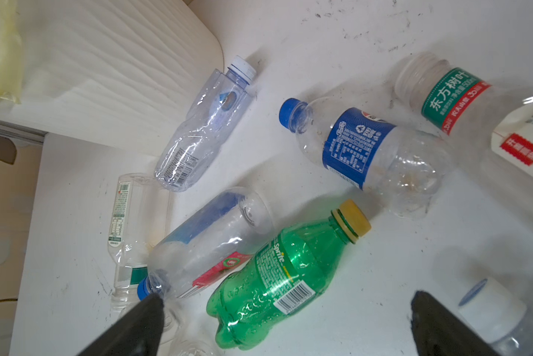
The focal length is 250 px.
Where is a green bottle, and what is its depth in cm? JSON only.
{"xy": [288, 274], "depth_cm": 20.0}
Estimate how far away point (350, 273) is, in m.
0.230
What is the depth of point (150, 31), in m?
0.276
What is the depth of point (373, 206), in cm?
23.4
